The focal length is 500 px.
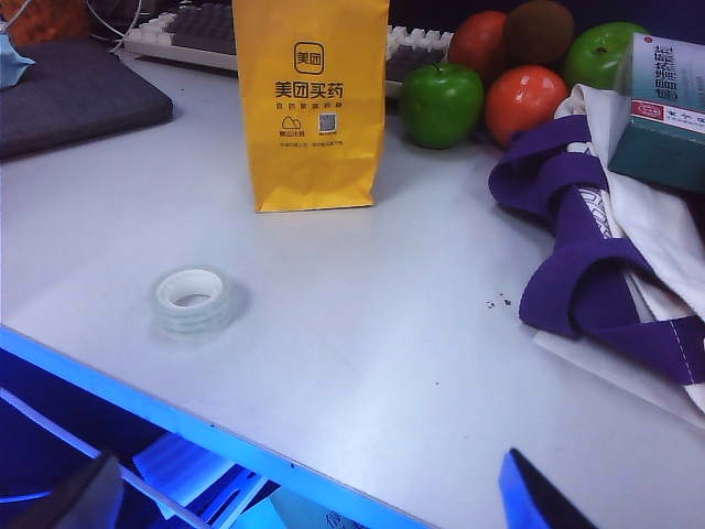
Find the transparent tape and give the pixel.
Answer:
(195,300)

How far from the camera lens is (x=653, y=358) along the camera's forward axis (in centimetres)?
25.5

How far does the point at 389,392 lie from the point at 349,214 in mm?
175

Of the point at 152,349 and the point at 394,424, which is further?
the point at 152,349

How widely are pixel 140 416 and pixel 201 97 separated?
429mm

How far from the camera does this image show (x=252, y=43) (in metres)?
0.31

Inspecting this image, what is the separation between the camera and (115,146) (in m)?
0.48

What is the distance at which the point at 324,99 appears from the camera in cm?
34.4

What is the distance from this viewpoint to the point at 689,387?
247mm

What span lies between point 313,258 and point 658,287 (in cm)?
20.9

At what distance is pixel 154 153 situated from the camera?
0.47 m

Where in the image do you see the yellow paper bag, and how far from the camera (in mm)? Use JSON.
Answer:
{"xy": [311, 99], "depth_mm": 342}

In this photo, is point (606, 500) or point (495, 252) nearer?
point (606, 500)

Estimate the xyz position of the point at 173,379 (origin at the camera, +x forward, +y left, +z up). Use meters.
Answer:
(0.264, 0.097, -0.061)

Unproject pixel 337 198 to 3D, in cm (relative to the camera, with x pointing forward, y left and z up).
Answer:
(39.9, 1.7, 5.1)

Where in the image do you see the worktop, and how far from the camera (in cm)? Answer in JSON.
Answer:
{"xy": [419, 364], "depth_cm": 27.8}

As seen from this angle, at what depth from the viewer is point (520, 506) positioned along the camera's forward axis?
8.0 centimetres

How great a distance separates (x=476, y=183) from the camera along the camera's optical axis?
44.8 centimetres

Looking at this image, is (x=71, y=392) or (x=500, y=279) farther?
(x=500, y=279)

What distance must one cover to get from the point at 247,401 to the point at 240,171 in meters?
0.25
